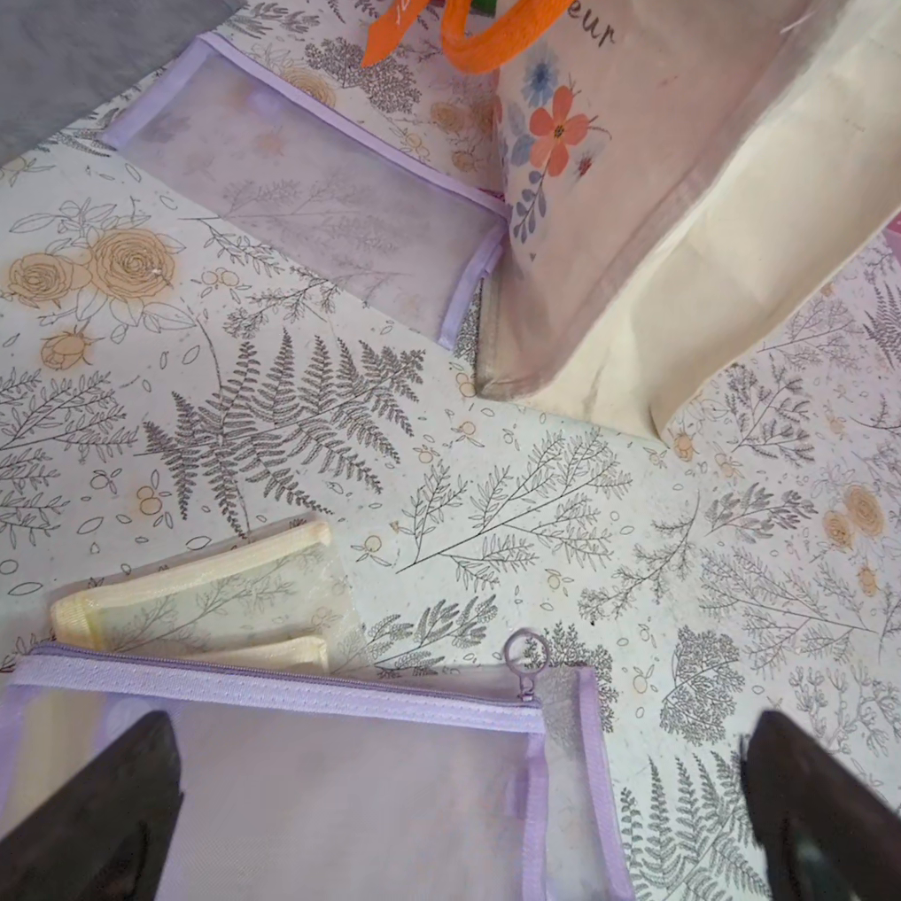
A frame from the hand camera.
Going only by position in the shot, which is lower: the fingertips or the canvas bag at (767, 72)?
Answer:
In the shot, the fingertips appear lower than the canvas bag at (767, 72).
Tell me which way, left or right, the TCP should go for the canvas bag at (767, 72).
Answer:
That's right.
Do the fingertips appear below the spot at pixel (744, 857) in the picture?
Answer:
No.
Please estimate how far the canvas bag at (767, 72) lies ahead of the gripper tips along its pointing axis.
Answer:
Approx. 17.7 cm.
